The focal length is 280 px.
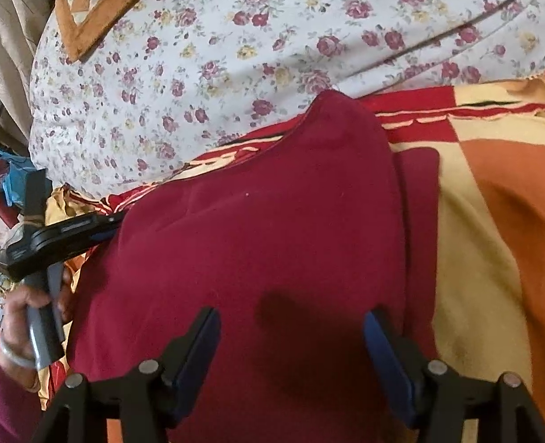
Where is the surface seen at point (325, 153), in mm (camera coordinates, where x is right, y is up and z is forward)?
(38, 49, 191)

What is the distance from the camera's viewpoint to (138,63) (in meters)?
0.361

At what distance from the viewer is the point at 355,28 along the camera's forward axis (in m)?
0.220

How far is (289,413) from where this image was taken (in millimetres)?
106

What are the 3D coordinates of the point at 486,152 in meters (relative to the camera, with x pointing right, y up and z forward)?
(0.161, 0.056, 0.155)

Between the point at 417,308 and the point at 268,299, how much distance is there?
0.262ft

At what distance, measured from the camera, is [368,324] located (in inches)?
4.06

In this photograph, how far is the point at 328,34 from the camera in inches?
9.26

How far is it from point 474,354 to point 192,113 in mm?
401

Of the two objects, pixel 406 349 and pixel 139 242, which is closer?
pixel 406 349

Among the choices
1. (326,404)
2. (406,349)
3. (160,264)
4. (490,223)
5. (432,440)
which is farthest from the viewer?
(160,264)

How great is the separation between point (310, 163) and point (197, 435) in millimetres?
194

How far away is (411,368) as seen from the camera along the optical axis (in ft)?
0.220

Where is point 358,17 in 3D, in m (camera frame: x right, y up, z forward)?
(0.084, 0.216, 0.216)

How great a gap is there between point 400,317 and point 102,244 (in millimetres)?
364

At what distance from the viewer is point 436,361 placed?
0.218ft

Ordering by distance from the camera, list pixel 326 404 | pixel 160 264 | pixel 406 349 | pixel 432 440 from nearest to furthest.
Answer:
pixel 432 440
pixel 406 349
pixel 326 404
pixel 160 264

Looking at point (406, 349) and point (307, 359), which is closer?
point (406, 349)

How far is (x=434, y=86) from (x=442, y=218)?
0.182 meters

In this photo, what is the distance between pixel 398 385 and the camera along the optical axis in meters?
0.067

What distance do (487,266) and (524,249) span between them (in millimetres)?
26

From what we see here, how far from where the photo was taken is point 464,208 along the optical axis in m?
0.138

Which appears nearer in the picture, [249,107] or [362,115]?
[362,115]
